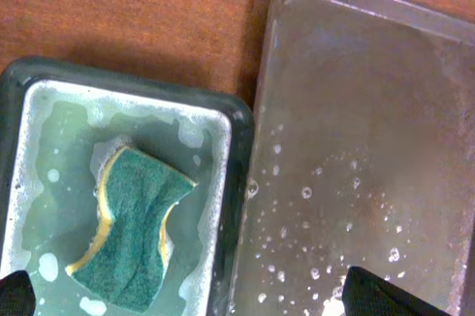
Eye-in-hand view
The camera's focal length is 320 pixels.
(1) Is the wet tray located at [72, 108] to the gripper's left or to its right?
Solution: left
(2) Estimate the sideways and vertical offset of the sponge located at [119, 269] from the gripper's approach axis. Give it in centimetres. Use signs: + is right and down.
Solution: [-5.5, 10.0]
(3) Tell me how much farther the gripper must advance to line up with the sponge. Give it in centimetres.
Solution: 11.5
